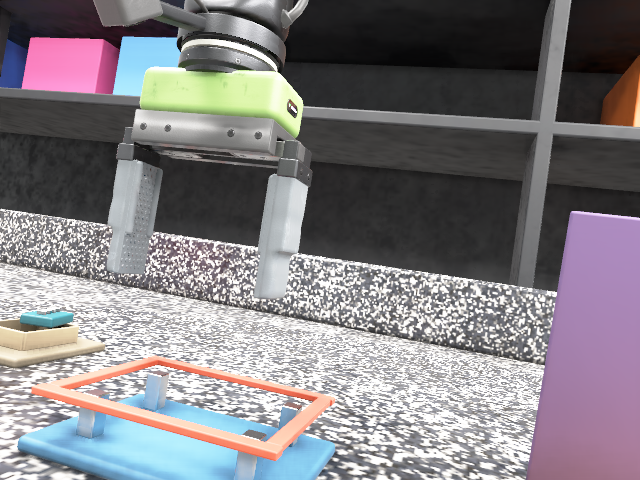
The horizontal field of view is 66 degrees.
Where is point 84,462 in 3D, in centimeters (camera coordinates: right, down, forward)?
(-11.0, 10.4, 23.2)

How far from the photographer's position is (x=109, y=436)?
0.26 meters

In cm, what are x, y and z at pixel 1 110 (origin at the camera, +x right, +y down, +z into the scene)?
(-97.9, -39.8, 152.1)

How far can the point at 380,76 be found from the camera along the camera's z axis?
1541 mm

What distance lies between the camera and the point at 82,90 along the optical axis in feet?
4.88

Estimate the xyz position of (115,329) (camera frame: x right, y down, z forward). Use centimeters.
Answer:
(-23.7, 10.4, 57.3)

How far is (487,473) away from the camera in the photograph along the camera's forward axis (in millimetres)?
308

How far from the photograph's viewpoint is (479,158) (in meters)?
1.22

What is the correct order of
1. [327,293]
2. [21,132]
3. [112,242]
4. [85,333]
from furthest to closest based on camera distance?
[21,132] → [327,293] → [85,333] → [112,242]

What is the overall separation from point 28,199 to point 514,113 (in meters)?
1.74

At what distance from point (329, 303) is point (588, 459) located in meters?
0.67

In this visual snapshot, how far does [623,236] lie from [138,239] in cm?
28.2

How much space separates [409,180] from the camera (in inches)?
58.73

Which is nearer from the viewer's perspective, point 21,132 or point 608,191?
point 608,191

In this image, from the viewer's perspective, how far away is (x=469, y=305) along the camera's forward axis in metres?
0.83

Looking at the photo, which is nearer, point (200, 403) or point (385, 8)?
point (200, 403)

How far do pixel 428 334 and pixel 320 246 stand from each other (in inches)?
29.34

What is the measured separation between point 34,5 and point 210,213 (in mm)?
806

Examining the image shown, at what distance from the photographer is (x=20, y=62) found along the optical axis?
5.451ft

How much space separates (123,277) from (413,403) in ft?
2.46

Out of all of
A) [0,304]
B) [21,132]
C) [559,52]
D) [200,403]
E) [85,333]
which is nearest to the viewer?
[200,403]

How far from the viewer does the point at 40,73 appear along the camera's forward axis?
1.54 metres
